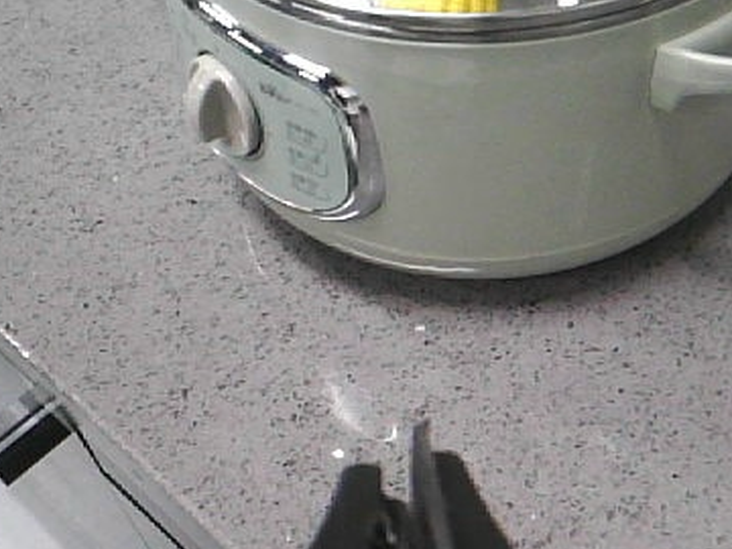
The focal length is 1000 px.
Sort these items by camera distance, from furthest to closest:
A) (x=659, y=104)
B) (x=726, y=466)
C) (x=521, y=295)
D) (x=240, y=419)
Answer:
1. (x=521, y=295)
2. (x=240, y=419)
3. (x=726, y=466)
4. (x=659, y=104)

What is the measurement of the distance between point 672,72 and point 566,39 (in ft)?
0.13

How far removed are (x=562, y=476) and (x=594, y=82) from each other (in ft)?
0.46

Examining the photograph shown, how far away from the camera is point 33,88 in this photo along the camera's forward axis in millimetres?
519

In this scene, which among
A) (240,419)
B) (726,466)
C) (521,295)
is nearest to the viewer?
(726,466)

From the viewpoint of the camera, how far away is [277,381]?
0.39 metres

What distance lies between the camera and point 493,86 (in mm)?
312

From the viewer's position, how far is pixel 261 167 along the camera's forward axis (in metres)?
0.38

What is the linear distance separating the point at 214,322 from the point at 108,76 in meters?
0.18

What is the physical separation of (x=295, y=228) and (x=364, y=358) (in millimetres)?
78

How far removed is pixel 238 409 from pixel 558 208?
0.467 feet

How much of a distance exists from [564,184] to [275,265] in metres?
0.14

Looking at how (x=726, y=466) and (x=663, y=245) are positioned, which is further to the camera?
(x=663, y=245)

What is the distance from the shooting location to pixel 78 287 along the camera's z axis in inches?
16.99

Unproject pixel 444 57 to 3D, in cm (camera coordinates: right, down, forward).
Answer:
(2.4, -6.7, 30.7)

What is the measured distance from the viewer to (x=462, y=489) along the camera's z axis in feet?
0.34

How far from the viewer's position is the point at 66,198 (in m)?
0.47

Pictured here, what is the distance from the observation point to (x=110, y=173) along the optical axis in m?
0.47

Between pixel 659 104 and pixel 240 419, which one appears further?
pixel 240 419

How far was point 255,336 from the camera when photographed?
40.7 centimetres

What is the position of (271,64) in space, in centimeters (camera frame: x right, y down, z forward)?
(-3.2, -7.0, 33.5)

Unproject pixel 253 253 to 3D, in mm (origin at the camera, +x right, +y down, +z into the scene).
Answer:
(-49, -9, 436)

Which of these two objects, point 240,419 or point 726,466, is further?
point 240,419
